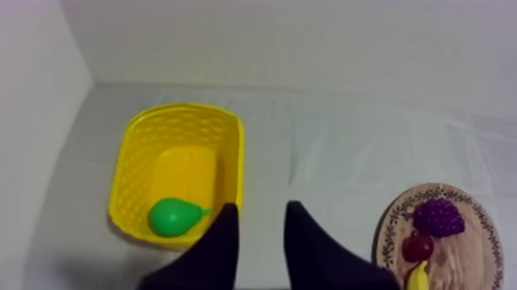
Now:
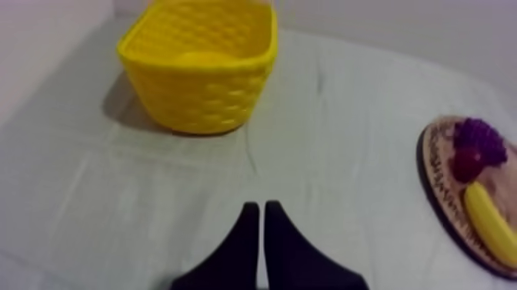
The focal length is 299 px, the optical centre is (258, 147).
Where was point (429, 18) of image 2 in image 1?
[411, 68]
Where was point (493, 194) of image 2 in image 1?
[442, 265]
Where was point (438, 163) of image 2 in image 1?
[391, 249]
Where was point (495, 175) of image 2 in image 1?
[450, 244]
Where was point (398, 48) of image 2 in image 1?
[376, 96]
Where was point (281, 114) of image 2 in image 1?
[256, 216]
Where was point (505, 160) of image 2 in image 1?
[462, 230]
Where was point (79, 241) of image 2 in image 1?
out of view
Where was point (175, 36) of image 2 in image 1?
[154, 142]
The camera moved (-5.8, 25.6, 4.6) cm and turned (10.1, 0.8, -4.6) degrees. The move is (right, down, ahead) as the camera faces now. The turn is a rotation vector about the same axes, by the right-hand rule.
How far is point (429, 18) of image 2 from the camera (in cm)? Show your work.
In image 1: (411, 68)
Lens distortion: too large to triangulate
Estimated depth ~ 55.8 cm
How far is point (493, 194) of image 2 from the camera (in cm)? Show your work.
In image 1: (442, 265)
Lens distortion: too large to triangulate
Estimated depth ~ 36.6 cm
